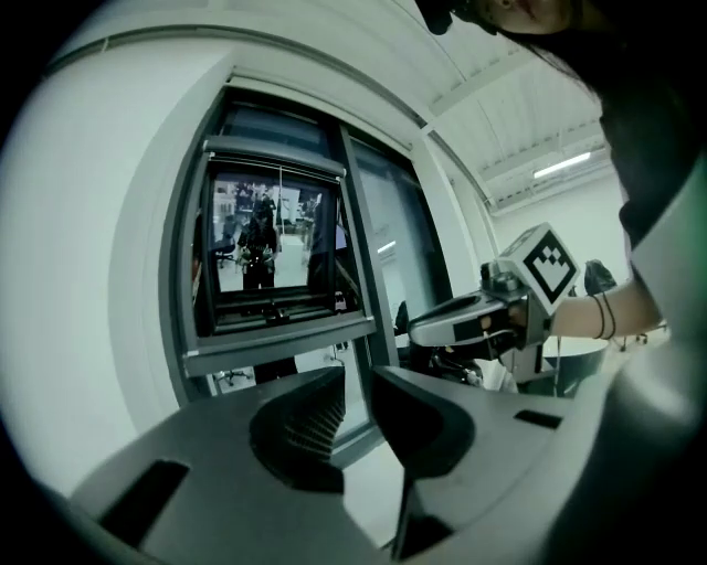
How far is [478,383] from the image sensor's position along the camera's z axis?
0.804 metres

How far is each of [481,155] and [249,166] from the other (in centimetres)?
288.0

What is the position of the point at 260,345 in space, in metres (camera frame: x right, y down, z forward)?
(-0.305, 0.203, 0.472)

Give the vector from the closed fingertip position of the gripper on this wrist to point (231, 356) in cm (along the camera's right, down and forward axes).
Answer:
(-38.6, 17.3, 30.4)

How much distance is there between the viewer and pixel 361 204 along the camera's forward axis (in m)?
0.808

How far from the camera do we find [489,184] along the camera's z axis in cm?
222.0

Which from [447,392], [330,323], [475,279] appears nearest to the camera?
[447,392]

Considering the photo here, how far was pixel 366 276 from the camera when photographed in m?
0.781

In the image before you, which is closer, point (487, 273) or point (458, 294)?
point (487, 273)

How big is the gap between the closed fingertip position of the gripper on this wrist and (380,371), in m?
0.016

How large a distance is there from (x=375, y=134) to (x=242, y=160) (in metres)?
1.052

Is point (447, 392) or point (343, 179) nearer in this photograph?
point (447, 392)

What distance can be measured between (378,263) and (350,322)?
31.1 centimetres

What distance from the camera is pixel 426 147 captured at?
1236 millimetres

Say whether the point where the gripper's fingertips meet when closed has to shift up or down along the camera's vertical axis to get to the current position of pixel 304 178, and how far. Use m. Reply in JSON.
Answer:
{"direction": "up", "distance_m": 0.572}

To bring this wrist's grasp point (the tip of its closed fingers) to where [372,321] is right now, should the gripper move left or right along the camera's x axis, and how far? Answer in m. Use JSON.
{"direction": "right", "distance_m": 0.071}

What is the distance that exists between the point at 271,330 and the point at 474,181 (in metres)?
3.362

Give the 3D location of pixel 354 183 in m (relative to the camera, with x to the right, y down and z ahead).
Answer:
(-0.009, -0.530, 0.814)

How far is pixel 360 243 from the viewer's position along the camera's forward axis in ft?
2.612

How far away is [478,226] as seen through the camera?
179.3cm

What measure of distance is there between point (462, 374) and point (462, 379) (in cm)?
2.9

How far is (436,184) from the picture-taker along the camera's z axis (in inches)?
48.62

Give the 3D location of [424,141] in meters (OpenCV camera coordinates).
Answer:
(0.661, -1.357, 1.250)

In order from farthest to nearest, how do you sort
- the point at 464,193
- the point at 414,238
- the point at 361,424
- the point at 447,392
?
the point at 464,193, the point at 414,238, the point at 361,424, the point at 447,392

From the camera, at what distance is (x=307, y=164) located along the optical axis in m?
0.702

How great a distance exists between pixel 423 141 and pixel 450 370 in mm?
1944

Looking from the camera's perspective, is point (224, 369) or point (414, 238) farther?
point (414, 238)
